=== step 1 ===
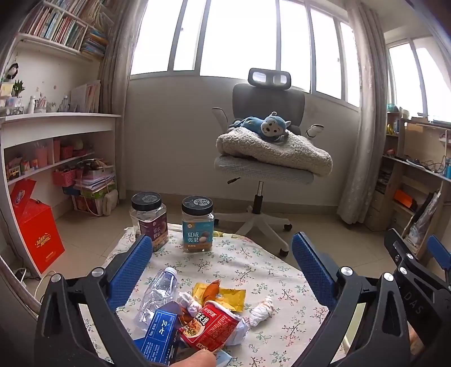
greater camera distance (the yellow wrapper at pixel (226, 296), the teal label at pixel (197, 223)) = The teal label
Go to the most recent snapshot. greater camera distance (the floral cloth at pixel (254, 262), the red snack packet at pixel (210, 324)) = The floral cloth
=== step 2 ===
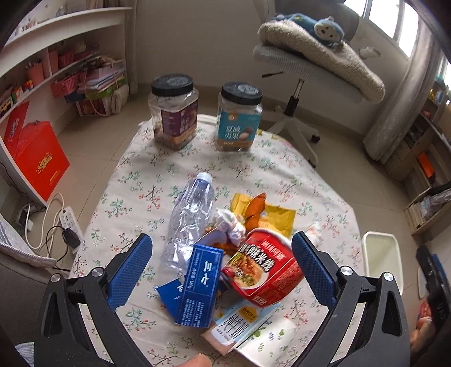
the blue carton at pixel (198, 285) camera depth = 18.6 cm
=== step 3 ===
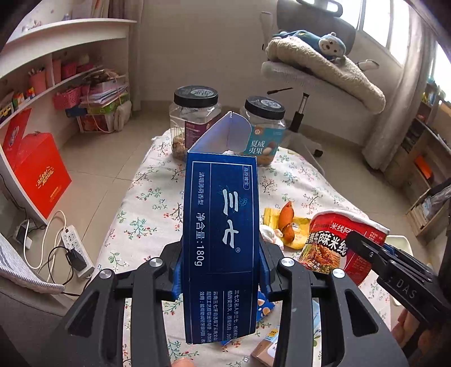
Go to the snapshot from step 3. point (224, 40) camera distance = 82.5 cm
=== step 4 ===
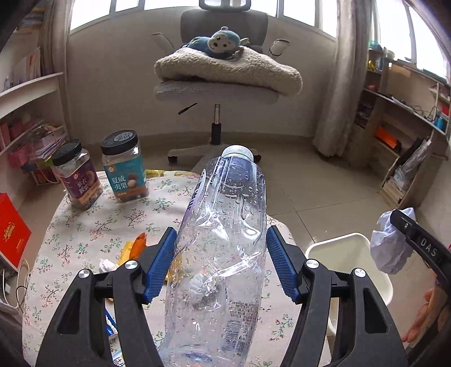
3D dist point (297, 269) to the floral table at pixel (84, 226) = 44.3 cm
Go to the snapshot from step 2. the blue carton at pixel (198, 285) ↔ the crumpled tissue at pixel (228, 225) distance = 11.8 cm
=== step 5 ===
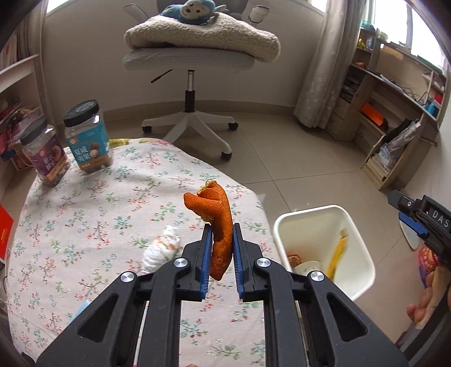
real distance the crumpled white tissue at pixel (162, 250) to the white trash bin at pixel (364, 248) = 41.6 cm
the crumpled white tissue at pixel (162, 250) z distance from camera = 22.7 cm
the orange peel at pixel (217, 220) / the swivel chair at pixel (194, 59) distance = 54.0 cm
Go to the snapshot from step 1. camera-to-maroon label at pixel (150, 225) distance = 45.9 cm
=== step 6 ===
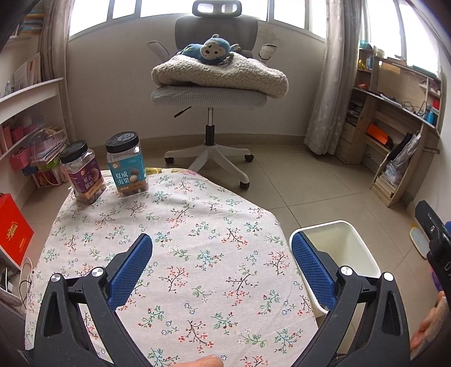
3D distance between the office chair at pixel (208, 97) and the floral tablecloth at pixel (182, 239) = 49.6 cm
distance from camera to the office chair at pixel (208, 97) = 57.8 cm
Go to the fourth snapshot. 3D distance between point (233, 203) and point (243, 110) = 122.4 cm
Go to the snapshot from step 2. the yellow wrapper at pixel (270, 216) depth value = 33.2 cm
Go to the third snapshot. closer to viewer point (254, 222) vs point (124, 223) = Point (254, 222)
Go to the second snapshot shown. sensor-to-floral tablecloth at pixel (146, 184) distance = 34.5 cm
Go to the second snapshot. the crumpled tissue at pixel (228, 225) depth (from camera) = 28.2 cm
